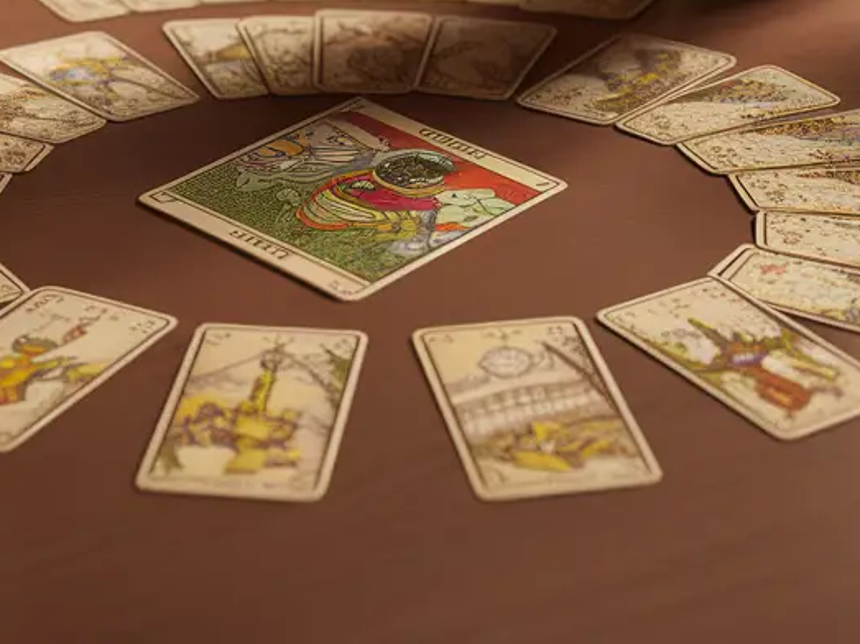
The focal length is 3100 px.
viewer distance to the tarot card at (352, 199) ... 98.1 centimetres
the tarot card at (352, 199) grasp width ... 6.1 centimetres
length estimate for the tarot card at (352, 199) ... 13.1 centimetres
